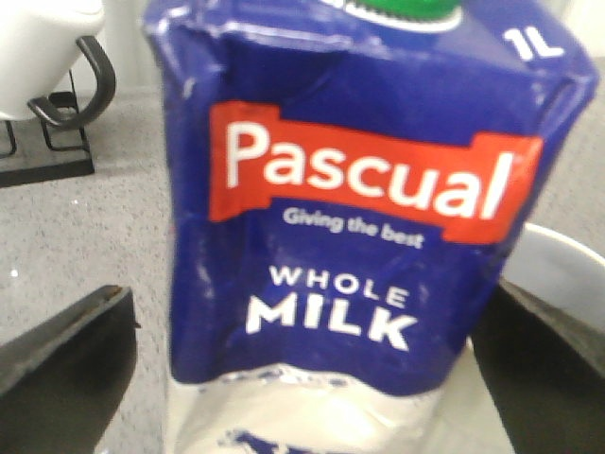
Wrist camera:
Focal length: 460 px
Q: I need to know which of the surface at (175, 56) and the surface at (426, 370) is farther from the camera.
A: Probably the surface at (426, 370).
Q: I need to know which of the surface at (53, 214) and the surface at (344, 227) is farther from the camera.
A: Probably the surface at (53, 214).
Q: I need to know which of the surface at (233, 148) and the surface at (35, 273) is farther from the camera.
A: Probably the surface at (35, 273).
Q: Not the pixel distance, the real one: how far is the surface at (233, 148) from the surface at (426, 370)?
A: I'd say 6.8 centimetres.
